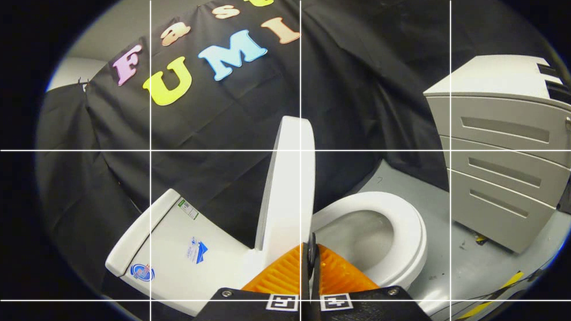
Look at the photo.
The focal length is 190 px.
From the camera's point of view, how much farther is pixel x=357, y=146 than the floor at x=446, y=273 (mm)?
about 806 millimeters
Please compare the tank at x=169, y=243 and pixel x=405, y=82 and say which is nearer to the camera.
the tank at x=169, y=243
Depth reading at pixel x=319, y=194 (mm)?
about 1125 millimeters
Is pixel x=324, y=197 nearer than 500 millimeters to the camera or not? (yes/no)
no
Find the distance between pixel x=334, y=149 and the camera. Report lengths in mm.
about 1100 millimeters
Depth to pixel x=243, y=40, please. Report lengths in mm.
about 961 millimeters
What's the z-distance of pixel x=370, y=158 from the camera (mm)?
about 1166 millimeters
